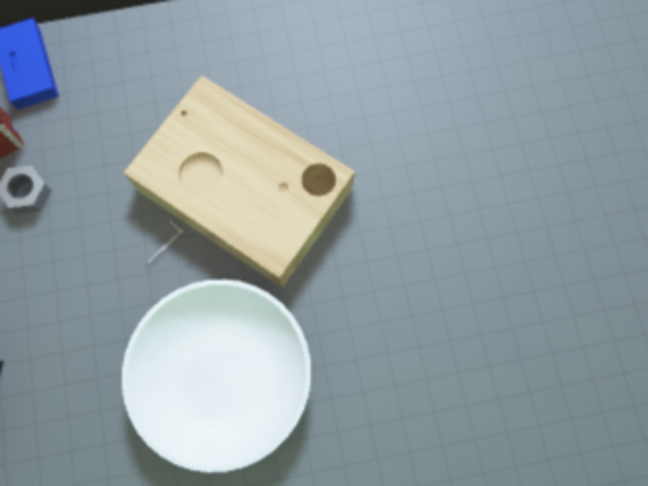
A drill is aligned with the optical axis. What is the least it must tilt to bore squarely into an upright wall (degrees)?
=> 75
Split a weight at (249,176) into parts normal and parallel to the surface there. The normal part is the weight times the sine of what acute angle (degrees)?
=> 90
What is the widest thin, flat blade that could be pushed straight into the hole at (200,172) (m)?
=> 0.03
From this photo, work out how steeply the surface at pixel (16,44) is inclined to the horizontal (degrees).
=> 2
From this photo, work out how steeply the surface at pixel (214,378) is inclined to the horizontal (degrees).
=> 0
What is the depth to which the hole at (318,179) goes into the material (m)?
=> 0.03
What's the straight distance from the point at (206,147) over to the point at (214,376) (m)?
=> 0.17
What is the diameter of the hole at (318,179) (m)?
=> 0.03
